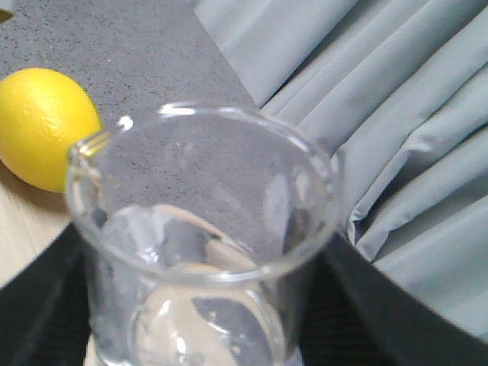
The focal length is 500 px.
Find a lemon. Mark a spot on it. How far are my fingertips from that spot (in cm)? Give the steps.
Where the fingertips would meet: at (206, 245), depth ≈ 11.7 cm
Lemon: at (39, 110), depth ≈ 29.7 cm
Ahead = object depth - fingertip depth = 29.7 - 11.7 = 18.0 cm
Right of the fingertips ≈ -9.8 cm
Down from the fingertips ≈ -3.1 cm
Distance = √(ahead² + right² + down²) = √(18.0² + (-9.8)² + (-3.1)²) = 20.7 cm
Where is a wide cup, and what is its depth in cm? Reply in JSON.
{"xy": [205, 207], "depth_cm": 12.9}
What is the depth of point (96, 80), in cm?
48.3
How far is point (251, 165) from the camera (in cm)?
12.0
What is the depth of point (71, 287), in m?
0.087
